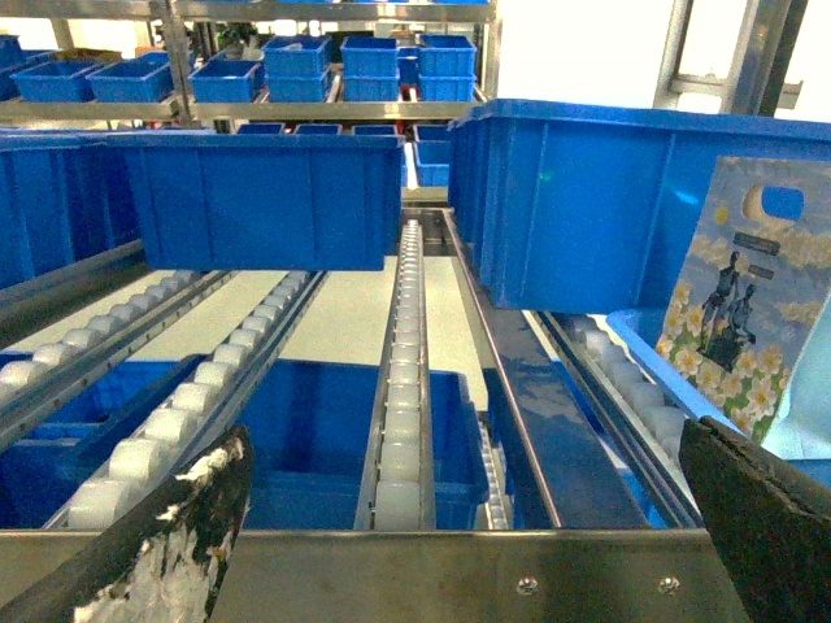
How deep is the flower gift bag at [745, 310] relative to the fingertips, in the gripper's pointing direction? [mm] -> Roughly 187 mm.
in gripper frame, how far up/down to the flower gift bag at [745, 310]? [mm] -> Down 78 mm.
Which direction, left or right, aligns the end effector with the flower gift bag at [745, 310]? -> Right.
